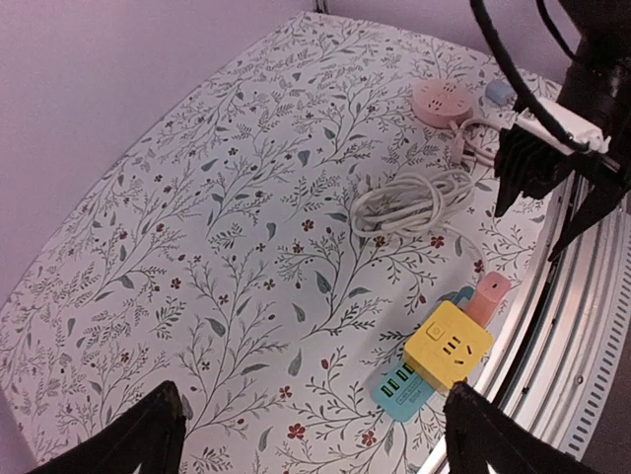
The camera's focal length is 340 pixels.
lens-to-surface at (395, 430) distance: 0.303 m.
lens-to-surface at (201, 189) distance: 0.509 m.
lens-to-surface at (371, 211) distance: 0.416 m.
lens-to-surface at (152, 405) distance: 0.076 m.
lens-to-surface at (262, 197) distance: 0.480 m.
lens-to-surface at (414, 107) distance: 0.501 m.
